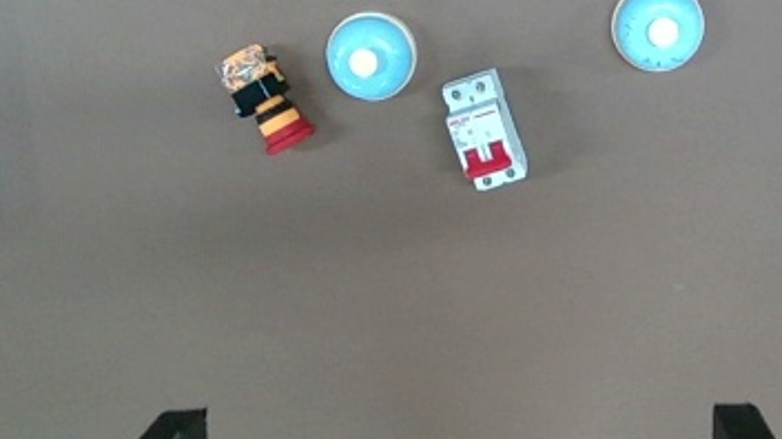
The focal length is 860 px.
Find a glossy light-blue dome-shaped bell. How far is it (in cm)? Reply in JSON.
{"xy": [371, 52], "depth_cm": 58.6}
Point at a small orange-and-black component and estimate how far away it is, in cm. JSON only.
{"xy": [253, 78], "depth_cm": 60.5}
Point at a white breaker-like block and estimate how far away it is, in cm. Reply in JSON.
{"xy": [479, 118], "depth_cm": 56.8}
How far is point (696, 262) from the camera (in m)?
0.647
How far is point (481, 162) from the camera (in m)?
0.570
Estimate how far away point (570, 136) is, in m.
0.633
